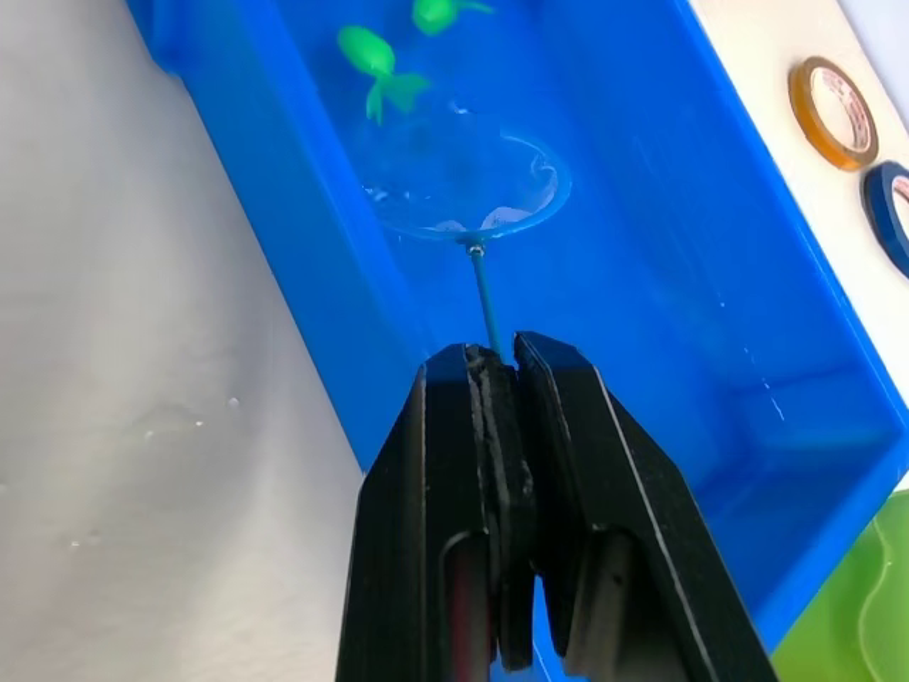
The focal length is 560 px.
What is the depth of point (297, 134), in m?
0.131
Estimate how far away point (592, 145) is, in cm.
27.0
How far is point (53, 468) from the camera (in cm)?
15.2
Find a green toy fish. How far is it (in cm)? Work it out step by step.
Location: (371, 56)
Edge pixels: (338, 44), (409, 110)
Size in pixels = √((409 - 338)² + (110 - 44)²) = 97 px
Real size ≈ 3.5 cm
Distance = focal length × real size / size in pixels = 560 × 3.5 / 97 = 20.2 cm
